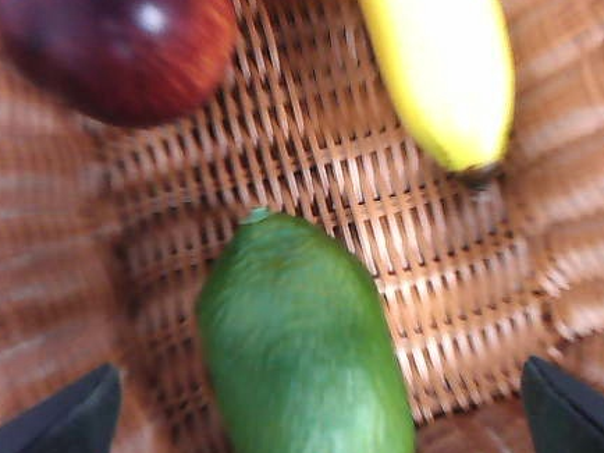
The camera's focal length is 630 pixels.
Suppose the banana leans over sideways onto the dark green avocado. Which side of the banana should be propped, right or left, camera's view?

left

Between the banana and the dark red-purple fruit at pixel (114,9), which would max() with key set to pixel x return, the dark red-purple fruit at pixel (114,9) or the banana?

the banana

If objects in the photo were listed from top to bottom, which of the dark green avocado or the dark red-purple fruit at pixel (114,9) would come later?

the dark green avocado

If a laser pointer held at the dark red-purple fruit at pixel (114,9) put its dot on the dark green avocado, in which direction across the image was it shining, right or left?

right

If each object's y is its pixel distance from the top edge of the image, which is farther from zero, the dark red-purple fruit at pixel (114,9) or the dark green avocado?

the dark green avocado

